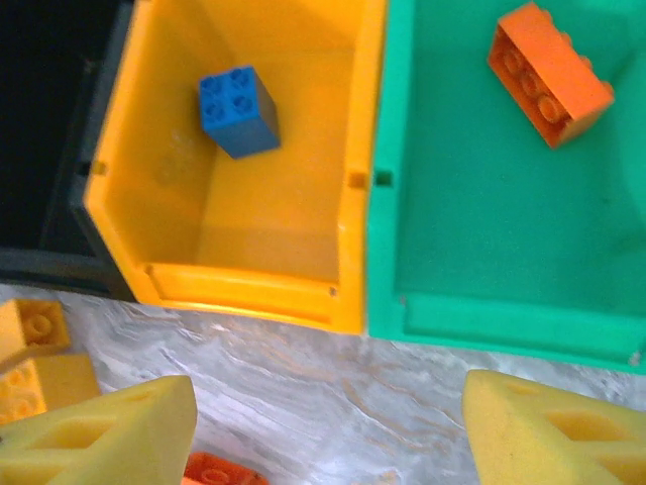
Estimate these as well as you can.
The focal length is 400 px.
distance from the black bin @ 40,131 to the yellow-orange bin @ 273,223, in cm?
I'd say 17.5 cm.
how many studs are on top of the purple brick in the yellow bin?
the brick in the yellow bin is actually blue, and it has four studs on top.
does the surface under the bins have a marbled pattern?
yes, it's marbled
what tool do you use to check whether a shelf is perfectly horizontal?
a spirit level
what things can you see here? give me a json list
["black bin", "yellow-orange bin", "green bin", "blue brick", "orange bricks", "yellow-orange bricks", "yellow gripper fingers", "marbled surface"]
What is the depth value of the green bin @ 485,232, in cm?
That's 20.3 cm.
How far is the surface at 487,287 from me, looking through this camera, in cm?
Maybe 19.7 cm.
